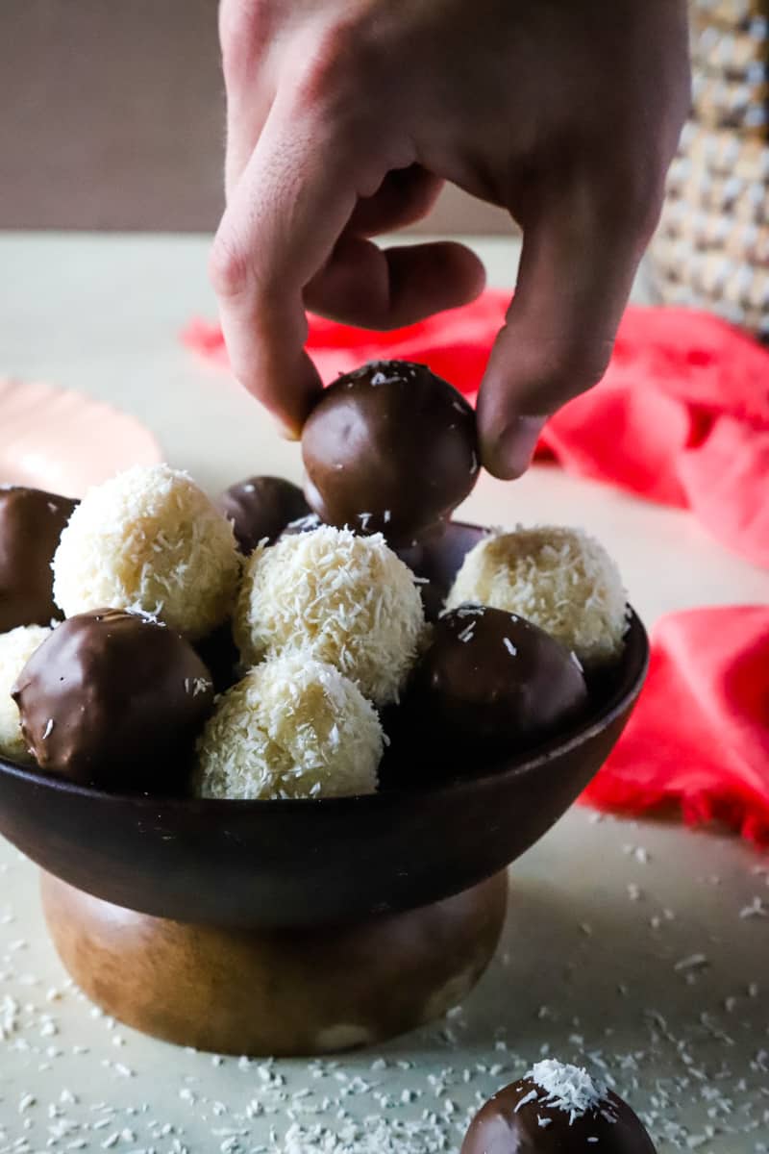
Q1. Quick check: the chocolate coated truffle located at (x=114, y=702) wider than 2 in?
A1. No

